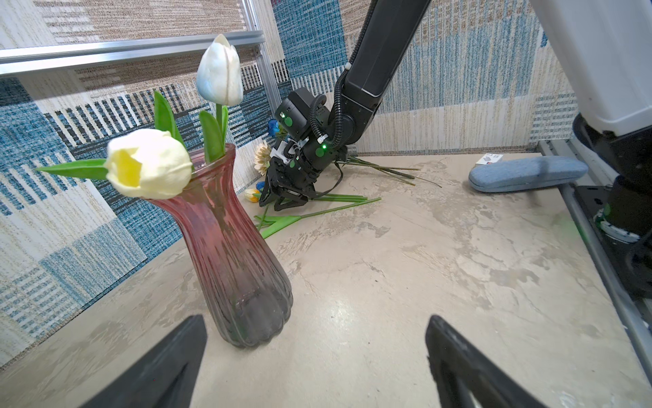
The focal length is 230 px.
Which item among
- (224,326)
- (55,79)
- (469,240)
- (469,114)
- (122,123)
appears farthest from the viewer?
(469,114)

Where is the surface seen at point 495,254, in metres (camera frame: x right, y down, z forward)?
(0.245, 0.072, 0.306)

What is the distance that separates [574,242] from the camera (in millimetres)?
291

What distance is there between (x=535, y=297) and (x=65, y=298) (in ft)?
2.429

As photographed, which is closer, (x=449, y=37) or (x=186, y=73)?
(x=449, y=37)

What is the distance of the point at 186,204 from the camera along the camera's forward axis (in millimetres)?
200

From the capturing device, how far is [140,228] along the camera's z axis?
530mm

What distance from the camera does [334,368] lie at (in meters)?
0.242

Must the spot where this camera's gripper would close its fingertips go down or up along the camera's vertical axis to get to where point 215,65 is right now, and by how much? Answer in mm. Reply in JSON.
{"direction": "up", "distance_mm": 140}

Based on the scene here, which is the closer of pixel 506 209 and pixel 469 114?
pixel 506 209

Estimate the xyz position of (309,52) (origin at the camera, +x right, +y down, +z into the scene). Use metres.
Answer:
(-0.009, -0.410, 0.694)

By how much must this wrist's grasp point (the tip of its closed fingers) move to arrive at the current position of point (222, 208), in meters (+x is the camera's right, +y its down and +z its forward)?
(-0.088, -0.041, 0.130)

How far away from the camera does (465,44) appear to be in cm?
50.3

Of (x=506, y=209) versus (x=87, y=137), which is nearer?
(x=506, y=209)

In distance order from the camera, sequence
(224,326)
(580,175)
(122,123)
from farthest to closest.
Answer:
(122,123) → (580,175) → (224,326)

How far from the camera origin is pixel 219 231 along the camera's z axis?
0.746 ft

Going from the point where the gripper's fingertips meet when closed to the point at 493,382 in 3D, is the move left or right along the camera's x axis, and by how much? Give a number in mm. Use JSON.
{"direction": "right", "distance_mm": 51}

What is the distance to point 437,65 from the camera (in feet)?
1.798

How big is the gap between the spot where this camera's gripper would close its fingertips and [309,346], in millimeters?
206

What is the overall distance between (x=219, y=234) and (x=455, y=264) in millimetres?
303

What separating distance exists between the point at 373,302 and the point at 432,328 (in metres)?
0.215

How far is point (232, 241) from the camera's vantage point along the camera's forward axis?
0.777 ft

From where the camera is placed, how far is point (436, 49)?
0.533 meters

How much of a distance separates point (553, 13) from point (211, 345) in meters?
0.500

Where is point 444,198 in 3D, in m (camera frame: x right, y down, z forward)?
(0.251, 0.002, 0.434)

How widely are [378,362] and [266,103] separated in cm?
78.8

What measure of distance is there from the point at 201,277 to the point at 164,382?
0.196m
